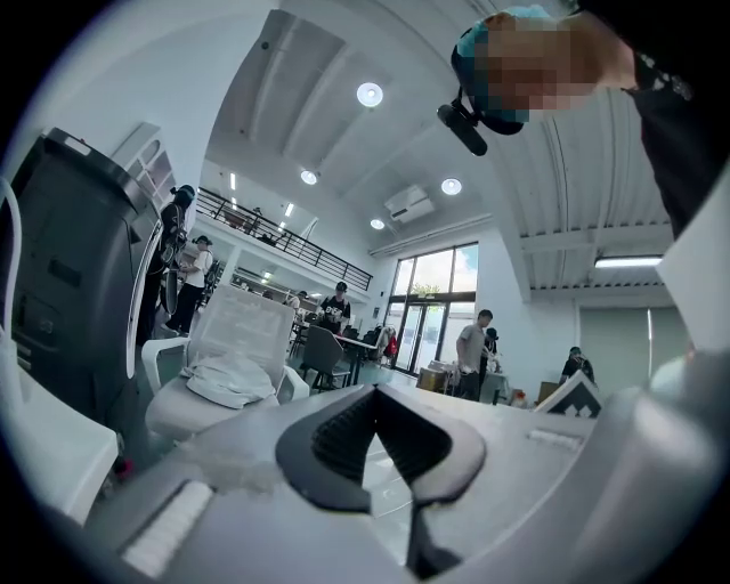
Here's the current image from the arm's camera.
dist the point at (374, 362) to the point at (492, 237) in cm? No need to be exact.
about 487cm
dist the point at (418, 193) to the point at (497, 346) in cm? No need to be exact.
about 423cm
dist the point at (258, 160) to the point at (349, 380) in cm? No need to be exact.
about 635cm
Which is closer to the camera if you compare the point at (374, 362) and the point at (349, 380)?
the point at (349, 380)
Is the point at (238, 334) located more distant from the camera compared to the point at (492, 237)?
no
